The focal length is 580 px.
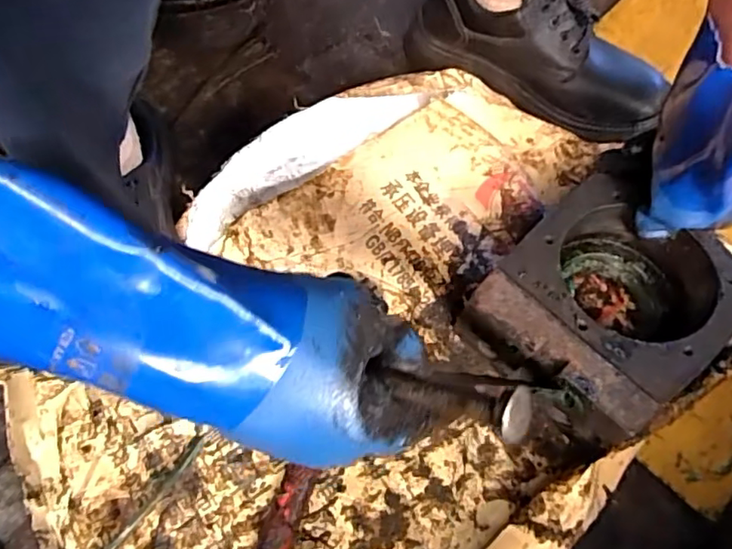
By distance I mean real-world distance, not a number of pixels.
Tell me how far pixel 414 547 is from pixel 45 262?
361 millimetres

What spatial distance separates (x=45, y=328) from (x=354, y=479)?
1.038 feet

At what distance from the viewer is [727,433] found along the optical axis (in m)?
0.489

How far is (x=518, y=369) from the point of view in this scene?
17.99 inches

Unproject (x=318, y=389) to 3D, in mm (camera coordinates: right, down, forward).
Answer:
(-19, 44, 219)

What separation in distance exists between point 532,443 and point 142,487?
12.37 inches

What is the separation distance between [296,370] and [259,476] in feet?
0.888

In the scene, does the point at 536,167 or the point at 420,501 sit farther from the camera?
the point at 536,167

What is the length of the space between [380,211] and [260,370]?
344 millimetres

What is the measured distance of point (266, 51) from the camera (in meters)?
0.634

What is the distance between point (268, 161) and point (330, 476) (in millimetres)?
296

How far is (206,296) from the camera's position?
0.197 m

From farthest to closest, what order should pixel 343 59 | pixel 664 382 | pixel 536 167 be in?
pixel 343 59
pixel 536 167
pixel 664 382

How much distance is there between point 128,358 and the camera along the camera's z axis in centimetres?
20.2

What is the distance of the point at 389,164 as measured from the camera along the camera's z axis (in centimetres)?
54.8

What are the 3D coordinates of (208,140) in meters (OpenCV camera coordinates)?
(-0.164, -0.138, 0.593)

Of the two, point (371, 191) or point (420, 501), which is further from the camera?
point (371, 191)

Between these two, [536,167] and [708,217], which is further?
[536,167]

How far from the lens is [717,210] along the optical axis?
41.4cm

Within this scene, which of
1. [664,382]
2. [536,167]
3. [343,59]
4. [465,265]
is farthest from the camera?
[343,59]

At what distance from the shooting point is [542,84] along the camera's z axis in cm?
58.1

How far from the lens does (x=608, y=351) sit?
1.407 feet

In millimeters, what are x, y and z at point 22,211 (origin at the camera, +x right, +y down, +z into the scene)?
(-105, -19, 170)
